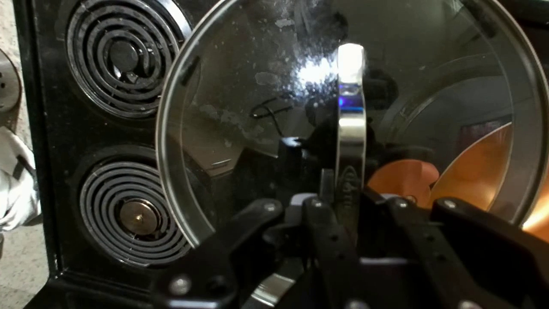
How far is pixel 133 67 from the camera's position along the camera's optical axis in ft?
1.29

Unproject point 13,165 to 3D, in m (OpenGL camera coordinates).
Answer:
(-0.430, -0.017, -0.515)

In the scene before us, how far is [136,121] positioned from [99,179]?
0.11m

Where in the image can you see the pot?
(541,223)

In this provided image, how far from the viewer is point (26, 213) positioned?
52.1 centimetres

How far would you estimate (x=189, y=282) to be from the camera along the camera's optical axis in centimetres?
8.5

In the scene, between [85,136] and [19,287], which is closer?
[85,136]

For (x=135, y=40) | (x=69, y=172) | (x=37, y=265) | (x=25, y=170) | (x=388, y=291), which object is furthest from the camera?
(x=37, y=265)

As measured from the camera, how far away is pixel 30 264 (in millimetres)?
619

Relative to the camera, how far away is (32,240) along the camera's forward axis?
0.60 meters

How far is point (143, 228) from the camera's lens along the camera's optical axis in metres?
0.49

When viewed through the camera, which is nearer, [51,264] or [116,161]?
[116,161]

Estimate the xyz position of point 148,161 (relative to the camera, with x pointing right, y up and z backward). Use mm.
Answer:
(-182, -8, -447)

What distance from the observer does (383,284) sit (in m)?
0.09

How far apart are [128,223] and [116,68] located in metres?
0.24

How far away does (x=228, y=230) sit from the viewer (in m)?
0.11

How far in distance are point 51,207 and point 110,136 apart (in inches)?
7.05

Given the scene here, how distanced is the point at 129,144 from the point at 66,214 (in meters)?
0.18
